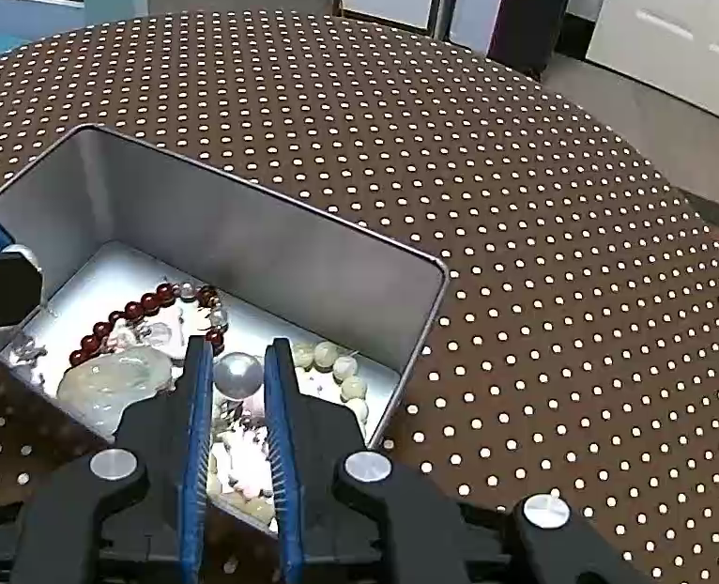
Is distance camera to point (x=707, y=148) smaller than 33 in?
No
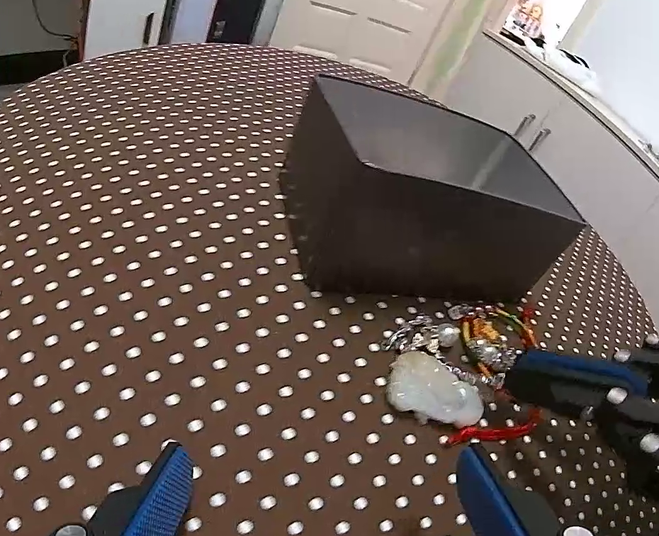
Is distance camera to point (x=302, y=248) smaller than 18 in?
Yes
